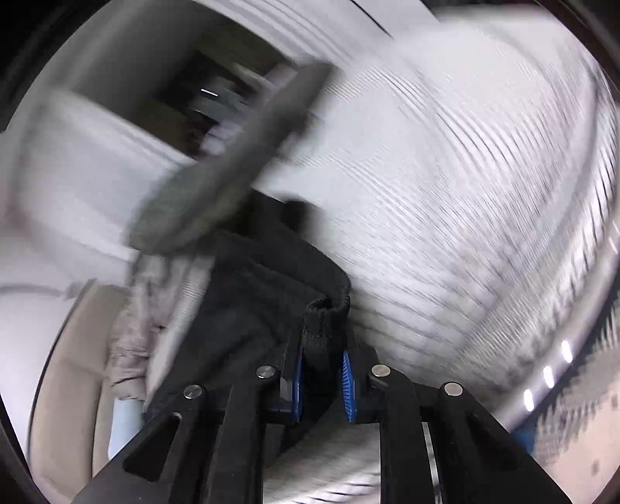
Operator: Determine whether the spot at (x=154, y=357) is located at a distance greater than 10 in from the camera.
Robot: Yep
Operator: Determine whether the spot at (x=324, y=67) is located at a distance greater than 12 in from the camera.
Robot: Yep
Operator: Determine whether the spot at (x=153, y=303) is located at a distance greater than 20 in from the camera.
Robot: Yep
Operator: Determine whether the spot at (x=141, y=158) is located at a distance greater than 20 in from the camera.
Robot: Yep
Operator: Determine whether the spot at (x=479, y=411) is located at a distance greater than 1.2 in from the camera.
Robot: Yep
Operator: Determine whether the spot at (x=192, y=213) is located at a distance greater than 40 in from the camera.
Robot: Nope
